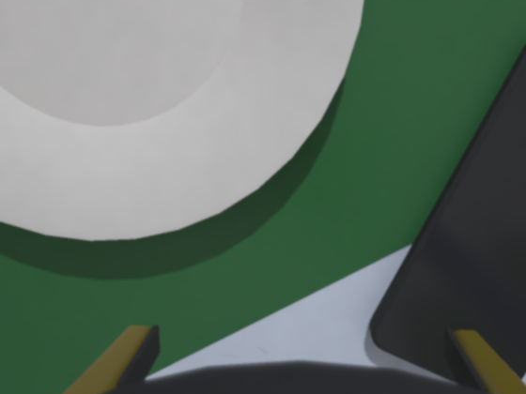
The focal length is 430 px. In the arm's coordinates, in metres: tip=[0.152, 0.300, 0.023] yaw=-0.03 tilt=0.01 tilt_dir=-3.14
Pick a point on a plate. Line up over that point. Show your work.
Plate: at (162, 79)
Where the gripper would land: (305, 233)
Offset right in the picture ≈ -0.055 m
Offset up in the picture ≈ 0.062 m
Picture right, in the arm's axes = (cos(yaw), sin(yaw)) = (cos(-0.03), sin(-0.03)) = (1.000, -0.030)
Picture up, in the arm's axes = (-sin(yaw), cos(yaw)) = (0.030, 1.000)
Move = offset right × picture right + offset up × picture up = -0.055 × (1.000, -0.030) + 0.062 × (0.030, 1.000) = (-0.053, 0.064) m
Goal = tip + move = (0.152, 0.300) + (-0.053, 0.064) = (0.099, 0.364) m
Distance to move = √((-0.053)² + 0.064²) = 0.083 m
Already lined up (within 0.02 m)? 0.083 ≥ 0.02, so no
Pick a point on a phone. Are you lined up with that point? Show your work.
Phone: at (508, 219)
Where the gripper would land: (305, 233)
Offset right in the picture ≈ 0.080 m
Offset up in the picture ≈ 0.010 m
Picture right, in the arm's axes = (cos(yaw), sin(yaw)) = (cos(-0.03), sin(-0.03)) = (1.000, -0.030)
Picture up, in the arm's axes = (-sin(yaw), cos(yaw)) = (0.030, 1.000)
Move = offset right × picture right + offset up × picture up = 0.080 × (1.000, -0.030) + 0.010 × (0.030, 1.000) = (0.080, 0.008) m
Goal = tip + move = (0.152, 0.300) + (0.080, 0.008) = (0.232, 0.308) m
Distance to move = √(0.080² + 0.008²) = 0.080 m
Lined up (within 0.02 m)? 0.080 ≥ 0.02, so no
